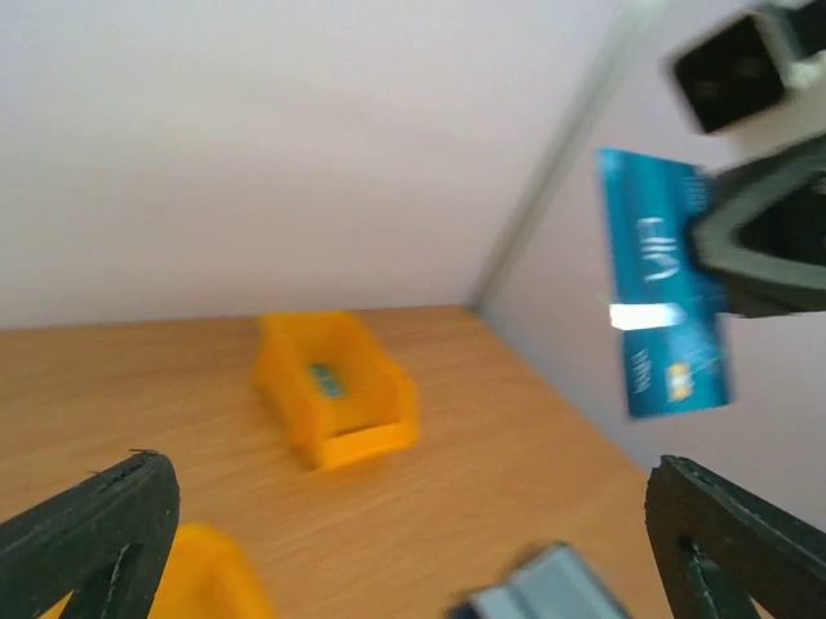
The real width of the small yellow bin at pixel (x=342, y=399) is roughly 13.5 centimeters.
Looking through the camera, the blue card is about 16.4 centimeters away.
The camera is separated from the small yellow bin at pixel (x=342, y=399) by 60.4 centimeters.
